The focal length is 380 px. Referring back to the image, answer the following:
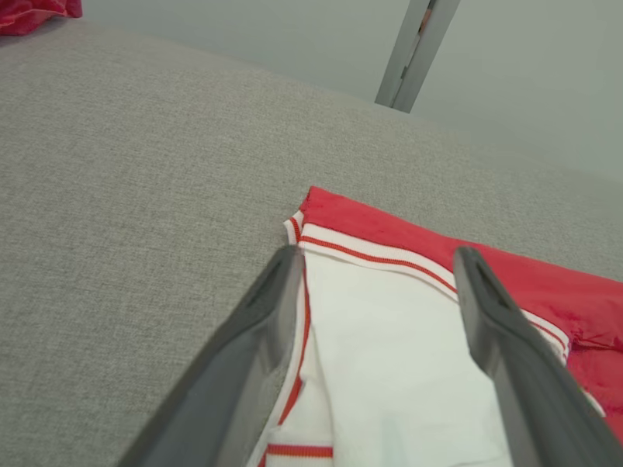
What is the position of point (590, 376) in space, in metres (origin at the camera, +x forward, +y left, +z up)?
(0.202, -0.167, -0.087)

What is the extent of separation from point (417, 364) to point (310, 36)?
24.69 inches

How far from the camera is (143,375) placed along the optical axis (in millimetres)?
165

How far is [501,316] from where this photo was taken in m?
0.07

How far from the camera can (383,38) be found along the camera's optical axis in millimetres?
651

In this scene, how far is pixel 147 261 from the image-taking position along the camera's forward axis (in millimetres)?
201

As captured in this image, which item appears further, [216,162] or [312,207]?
[216,162]

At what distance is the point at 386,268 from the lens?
211mm

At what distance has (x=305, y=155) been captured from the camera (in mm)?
296

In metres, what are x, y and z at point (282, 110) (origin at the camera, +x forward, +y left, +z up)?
(0.343, 0.025, 0.110)

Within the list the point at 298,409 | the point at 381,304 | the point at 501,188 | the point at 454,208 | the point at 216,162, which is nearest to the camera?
the point at 298,409

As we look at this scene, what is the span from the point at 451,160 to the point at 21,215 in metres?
0.32

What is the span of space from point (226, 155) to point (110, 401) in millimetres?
168

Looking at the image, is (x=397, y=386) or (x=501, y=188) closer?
(x=397, y=386)

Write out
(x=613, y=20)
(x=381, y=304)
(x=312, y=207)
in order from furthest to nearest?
1. (x=613, y=20)
2. (x=312, y=207)
3. (x=381, y=304)

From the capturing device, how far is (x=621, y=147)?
773 mm

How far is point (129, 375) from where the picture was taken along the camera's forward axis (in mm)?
164

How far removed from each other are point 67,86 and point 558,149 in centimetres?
88.3

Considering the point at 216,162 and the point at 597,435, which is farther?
the point at 216,162

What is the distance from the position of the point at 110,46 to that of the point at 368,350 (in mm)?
361

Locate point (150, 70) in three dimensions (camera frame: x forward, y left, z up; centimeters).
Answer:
(34.2, 13.6, 13.9)

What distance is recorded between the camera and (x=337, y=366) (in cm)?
16.8

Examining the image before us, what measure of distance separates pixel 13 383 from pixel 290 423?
0.11m
